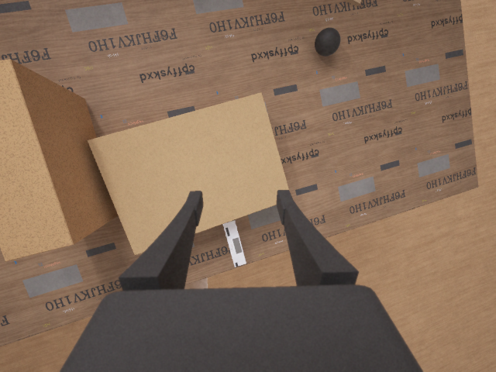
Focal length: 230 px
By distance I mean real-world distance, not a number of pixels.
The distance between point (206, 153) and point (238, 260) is 7.6 in.
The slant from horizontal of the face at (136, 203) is 0 degrees.
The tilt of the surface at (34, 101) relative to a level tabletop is 90 degrees.
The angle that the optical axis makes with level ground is 77 degrees.
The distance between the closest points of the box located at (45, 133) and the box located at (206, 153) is 0.3 in.
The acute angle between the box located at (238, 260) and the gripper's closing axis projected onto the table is 76 degrees.
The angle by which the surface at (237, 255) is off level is 0 degrees.
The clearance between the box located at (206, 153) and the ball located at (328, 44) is 5.5 in.
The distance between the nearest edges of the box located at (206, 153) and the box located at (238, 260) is 0.3 in.
